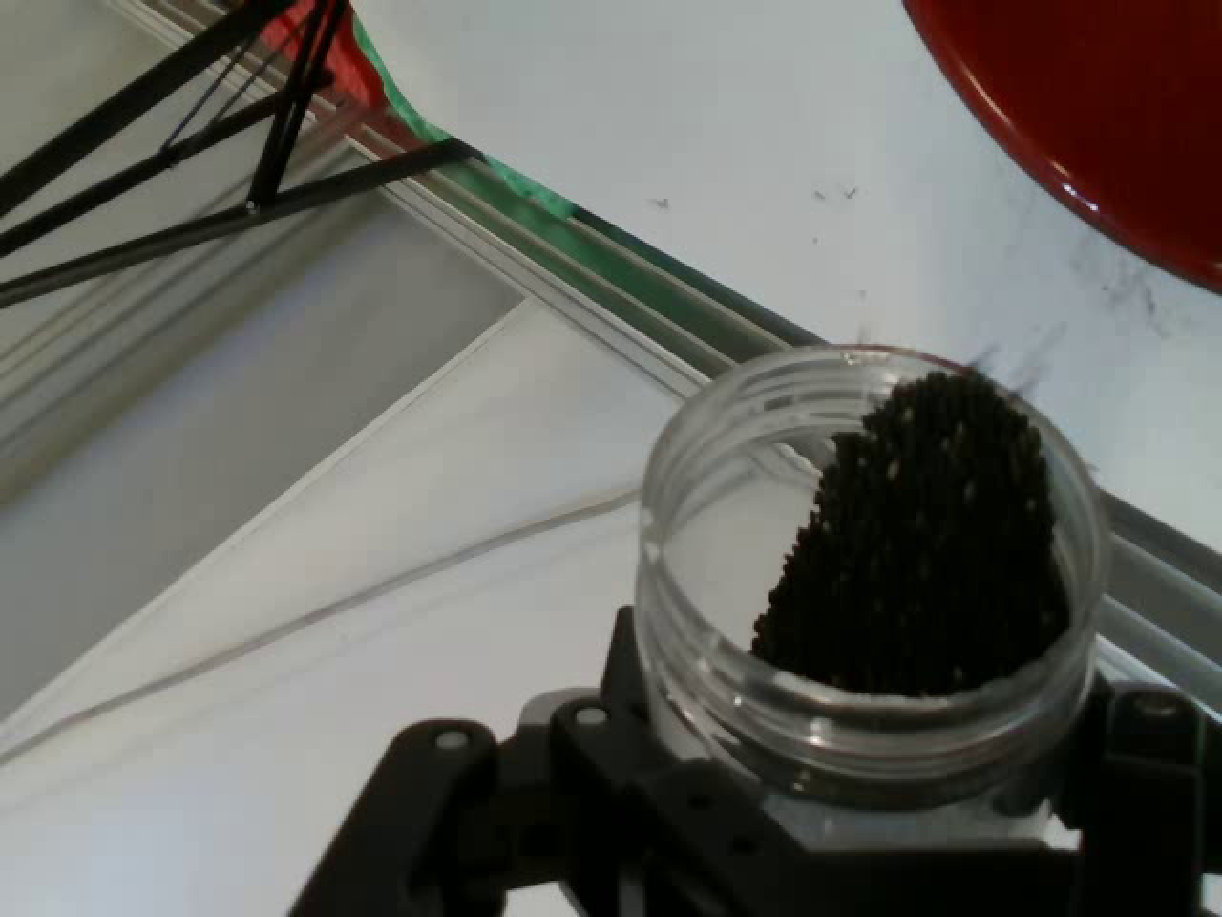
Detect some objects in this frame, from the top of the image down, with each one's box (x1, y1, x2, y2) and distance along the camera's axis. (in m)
black metal stand: [0, 0, 474, 309], 0.812 m
red plate: [907, 0, 1222, 292], 0.237 m
red plastic bag: [262, 0, 388, 109], 1.036 m
green plastic bag: [353, 17, 577, 218], 0.982 m

